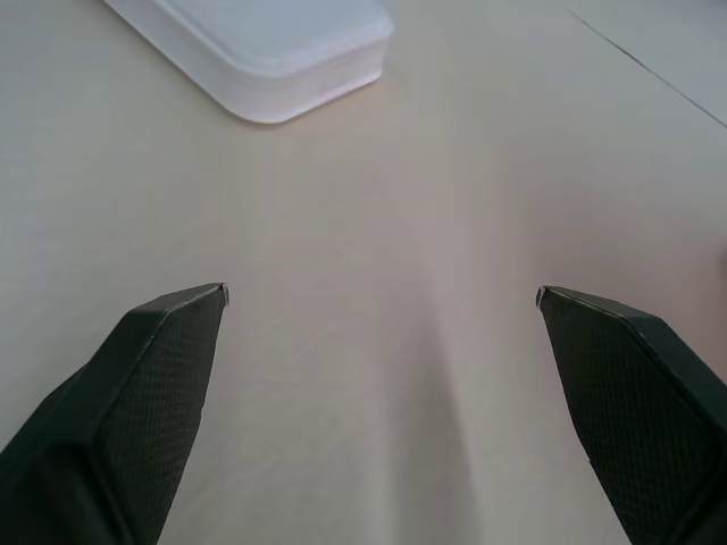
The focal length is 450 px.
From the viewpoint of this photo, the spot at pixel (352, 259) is 150 mm away.
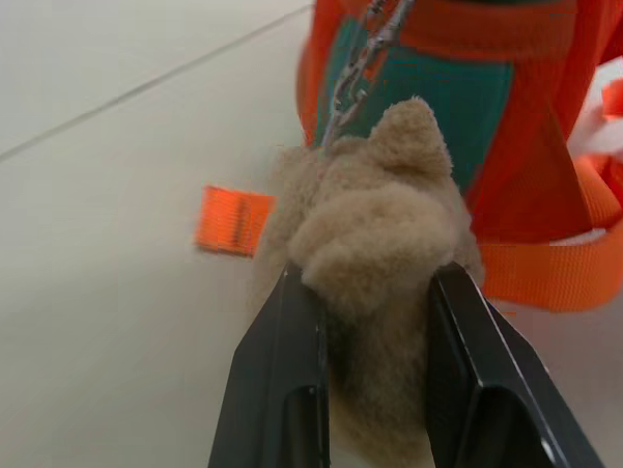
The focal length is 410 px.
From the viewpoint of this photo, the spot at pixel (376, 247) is 68 mm away.
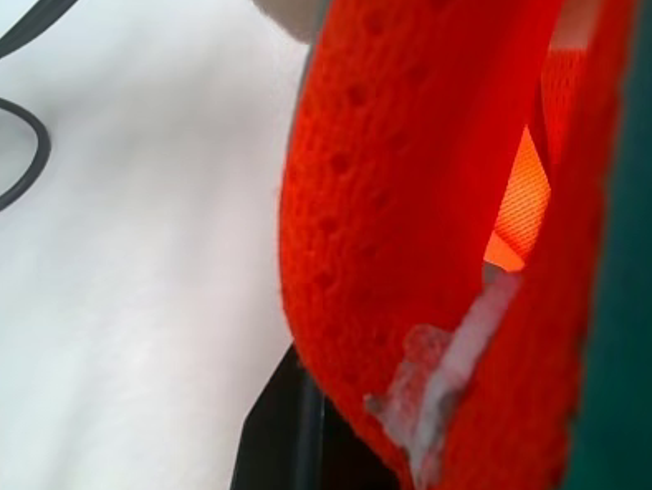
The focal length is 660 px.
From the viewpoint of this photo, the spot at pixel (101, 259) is 275 mm away.
